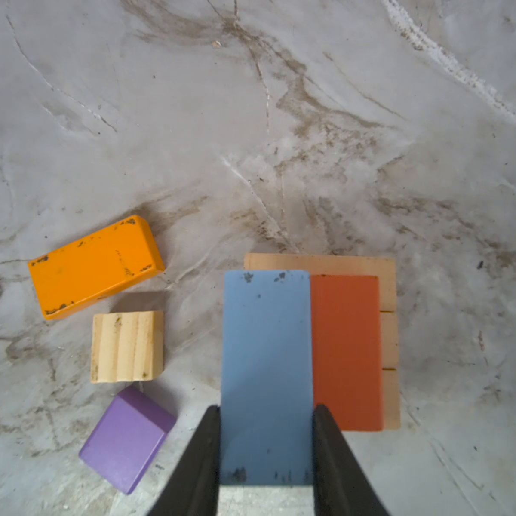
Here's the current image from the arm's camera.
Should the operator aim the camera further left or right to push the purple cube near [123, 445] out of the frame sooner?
Right.
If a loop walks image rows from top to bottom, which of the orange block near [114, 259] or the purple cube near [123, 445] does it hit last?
The purple cube.
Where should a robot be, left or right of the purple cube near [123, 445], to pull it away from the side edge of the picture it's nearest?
Right.
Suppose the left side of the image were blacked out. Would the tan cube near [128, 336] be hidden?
Yes.
